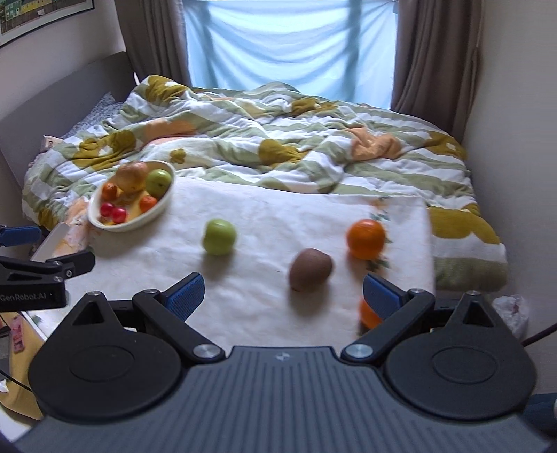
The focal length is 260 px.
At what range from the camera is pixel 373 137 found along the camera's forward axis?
0.90m

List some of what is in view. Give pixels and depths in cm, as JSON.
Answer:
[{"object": "brown kiwi", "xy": [310, 269], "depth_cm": 30.4}, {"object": "green apple", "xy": [220, 237], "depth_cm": 34.2}]

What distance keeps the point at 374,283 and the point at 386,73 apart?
151.6 cm

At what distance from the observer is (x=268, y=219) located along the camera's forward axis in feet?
1.35

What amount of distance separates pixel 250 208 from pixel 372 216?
20.2cm

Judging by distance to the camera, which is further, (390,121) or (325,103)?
(325,103)

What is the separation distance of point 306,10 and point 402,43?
55.1 centimetres

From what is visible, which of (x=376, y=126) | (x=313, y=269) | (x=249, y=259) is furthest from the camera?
(x=376, y=126)

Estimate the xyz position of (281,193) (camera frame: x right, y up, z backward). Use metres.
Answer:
(0.001, 0.037, -0.469)

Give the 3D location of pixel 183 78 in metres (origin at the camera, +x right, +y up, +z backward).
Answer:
(-0.617, 0.858, -1.401)

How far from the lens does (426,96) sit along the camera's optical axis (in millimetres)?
1113

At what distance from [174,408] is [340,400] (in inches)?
1.20

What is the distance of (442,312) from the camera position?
0.243ft

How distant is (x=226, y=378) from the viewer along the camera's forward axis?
1.71 inches

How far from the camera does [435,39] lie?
86.4 centimetres

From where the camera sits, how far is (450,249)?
1.557 feet

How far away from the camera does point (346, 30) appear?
1135mm
